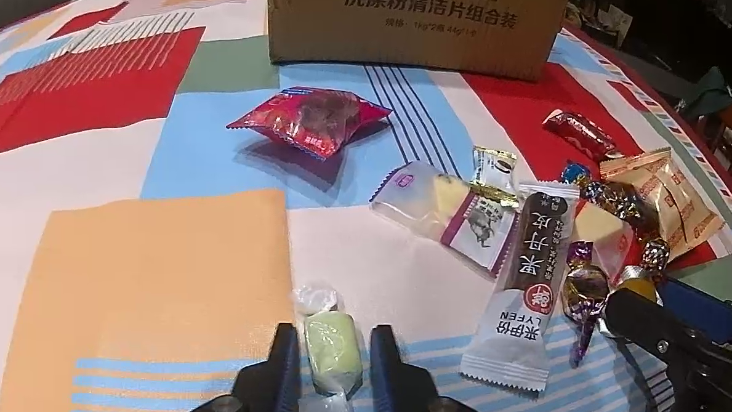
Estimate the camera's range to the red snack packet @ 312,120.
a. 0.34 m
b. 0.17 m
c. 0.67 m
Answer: b
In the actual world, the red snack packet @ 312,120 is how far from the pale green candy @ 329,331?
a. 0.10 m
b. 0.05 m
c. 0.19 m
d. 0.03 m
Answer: a
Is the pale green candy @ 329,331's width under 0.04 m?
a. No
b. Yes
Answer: b
